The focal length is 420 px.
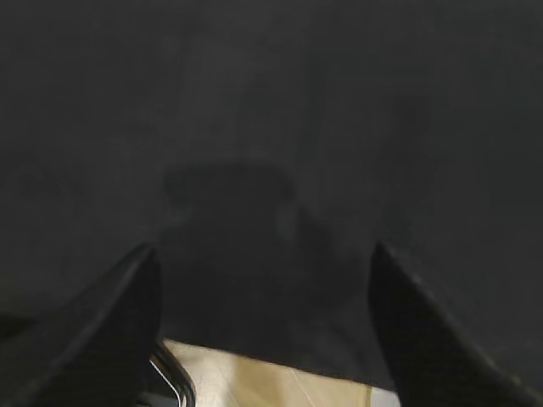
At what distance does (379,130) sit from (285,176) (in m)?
0.07

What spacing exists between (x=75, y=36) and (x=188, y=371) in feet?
0.74

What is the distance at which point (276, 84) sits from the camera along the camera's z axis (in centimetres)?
28.5

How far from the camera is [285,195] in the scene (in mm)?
262

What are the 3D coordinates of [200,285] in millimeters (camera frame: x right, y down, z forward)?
(-42, 56, 242)

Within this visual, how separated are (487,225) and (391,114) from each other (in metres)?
0.10

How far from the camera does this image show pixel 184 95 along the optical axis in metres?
0.28

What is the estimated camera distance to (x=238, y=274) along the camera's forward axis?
0.24m

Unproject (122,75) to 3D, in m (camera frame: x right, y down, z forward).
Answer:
(-0.099, -0.074, 0.276)

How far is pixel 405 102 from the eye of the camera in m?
0.29

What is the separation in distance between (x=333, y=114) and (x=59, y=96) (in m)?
0.18

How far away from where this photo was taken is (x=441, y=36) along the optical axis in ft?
1.01

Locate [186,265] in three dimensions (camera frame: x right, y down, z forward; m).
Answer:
(-0.051, 0.046, 0.244)

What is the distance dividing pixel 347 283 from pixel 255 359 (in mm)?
68

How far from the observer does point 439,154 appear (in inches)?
11.01

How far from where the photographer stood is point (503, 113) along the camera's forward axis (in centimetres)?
29.3

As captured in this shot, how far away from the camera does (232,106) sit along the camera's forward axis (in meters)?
0.28

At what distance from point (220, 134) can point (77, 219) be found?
100 millimetres
